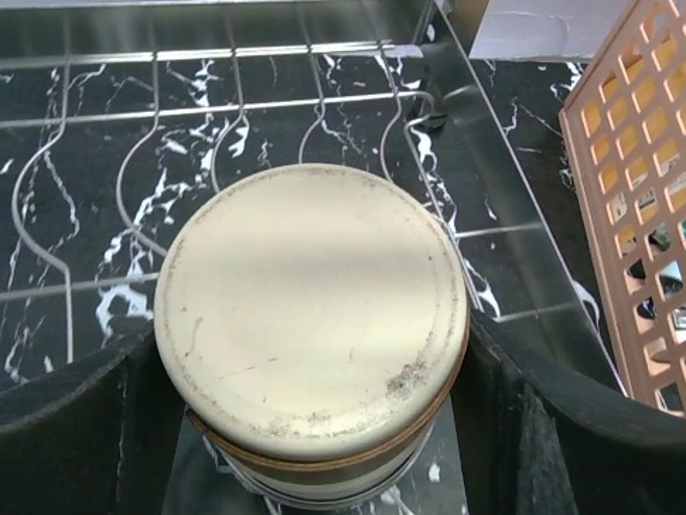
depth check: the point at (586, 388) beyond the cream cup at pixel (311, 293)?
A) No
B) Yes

A)

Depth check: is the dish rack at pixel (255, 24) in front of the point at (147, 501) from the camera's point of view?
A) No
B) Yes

A)

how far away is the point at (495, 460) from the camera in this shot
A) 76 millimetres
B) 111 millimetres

B)

